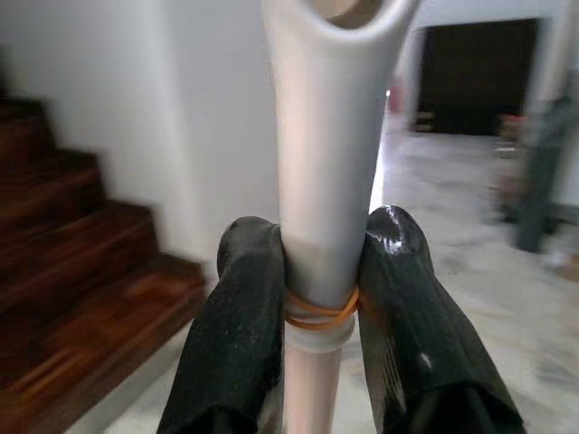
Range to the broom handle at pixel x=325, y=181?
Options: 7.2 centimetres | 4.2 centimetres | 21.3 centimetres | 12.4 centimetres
7.2 centimetres
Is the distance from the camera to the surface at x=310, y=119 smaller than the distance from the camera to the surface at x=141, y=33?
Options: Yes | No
Yes
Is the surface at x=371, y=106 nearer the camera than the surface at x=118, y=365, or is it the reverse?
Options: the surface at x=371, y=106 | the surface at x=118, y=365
the surface at x=371, y=106
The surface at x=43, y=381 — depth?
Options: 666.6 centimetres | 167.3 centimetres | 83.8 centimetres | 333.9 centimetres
83.8 centimetres
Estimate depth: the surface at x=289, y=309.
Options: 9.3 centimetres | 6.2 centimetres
9.3 centimetres
